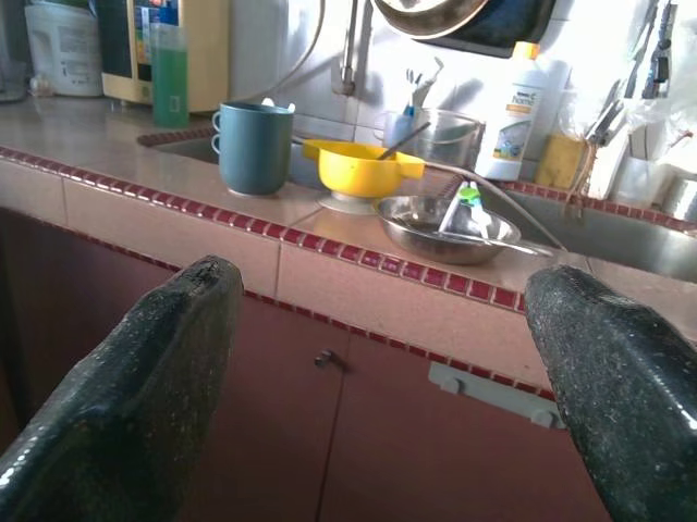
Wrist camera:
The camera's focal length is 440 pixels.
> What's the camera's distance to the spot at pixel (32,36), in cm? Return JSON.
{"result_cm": 92.5}
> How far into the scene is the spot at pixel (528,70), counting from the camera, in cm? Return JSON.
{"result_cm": 71.6}
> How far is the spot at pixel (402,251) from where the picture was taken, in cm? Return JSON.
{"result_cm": 40.9}
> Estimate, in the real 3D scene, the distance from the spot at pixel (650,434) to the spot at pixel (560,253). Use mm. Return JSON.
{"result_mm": 447}
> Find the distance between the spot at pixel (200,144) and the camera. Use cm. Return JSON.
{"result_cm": 82.4}
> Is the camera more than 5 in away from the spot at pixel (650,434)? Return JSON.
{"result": false}
